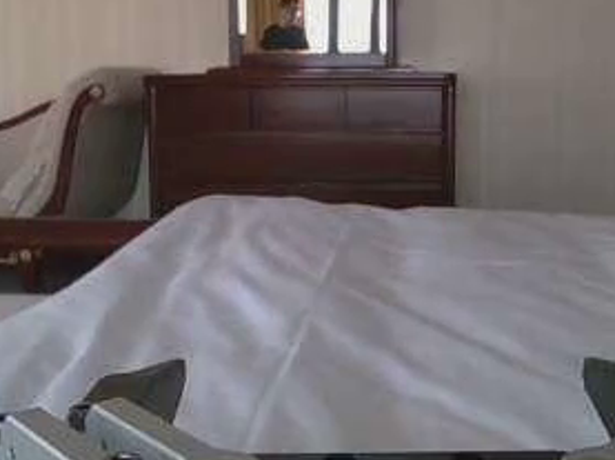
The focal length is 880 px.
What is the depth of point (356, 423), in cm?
68.1
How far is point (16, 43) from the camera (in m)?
3.756
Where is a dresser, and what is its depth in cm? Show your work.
Location: (303, 141)
Edges: (147, 137), (453, 127)
Apparent span = √((453 - 147)² + (137 - 127)²) = 306 px
Actual span ≈ 113.3 cm
Distance from the camera = focal length × actual span / apparent span = 880 × 113.3 / 306 = 325.8 cm
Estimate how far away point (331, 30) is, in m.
3.595
